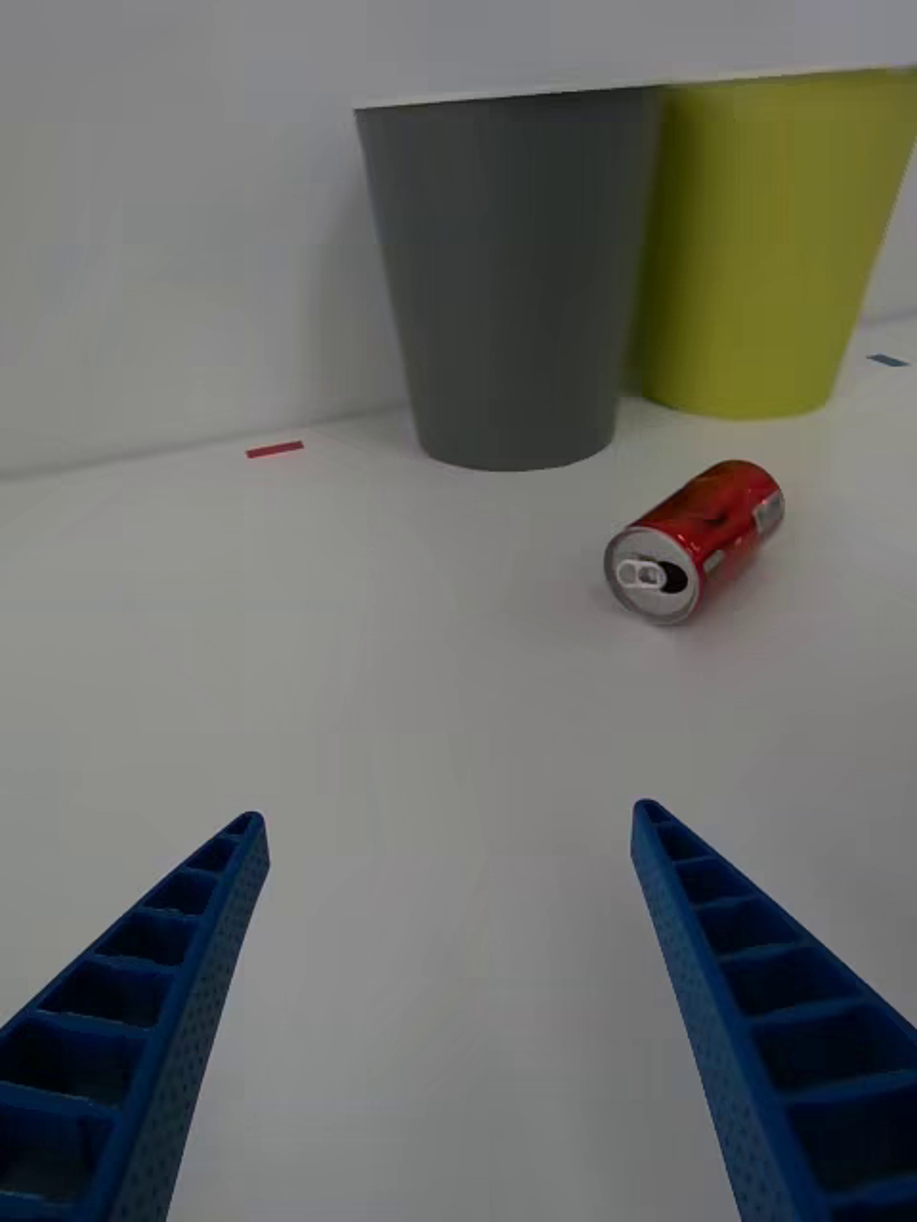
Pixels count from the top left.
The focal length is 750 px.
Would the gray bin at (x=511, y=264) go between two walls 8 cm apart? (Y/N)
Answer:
N
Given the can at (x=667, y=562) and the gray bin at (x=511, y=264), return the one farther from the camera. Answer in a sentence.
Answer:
Depth comparison of the can at (x=667, y=562) and the gray bin at (x=511, y=264): the farther is the gray bin.
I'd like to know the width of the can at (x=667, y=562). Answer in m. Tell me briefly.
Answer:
Measured across, the can at (x=667, y=562) comes to 0.050 m.
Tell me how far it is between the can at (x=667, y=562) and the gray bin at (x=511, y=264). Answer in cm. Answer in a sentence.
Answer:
Taking depth into account, the can at (x=667, y=562) and the gray bin at (x=511, y=264) are 22.1 cm apart.
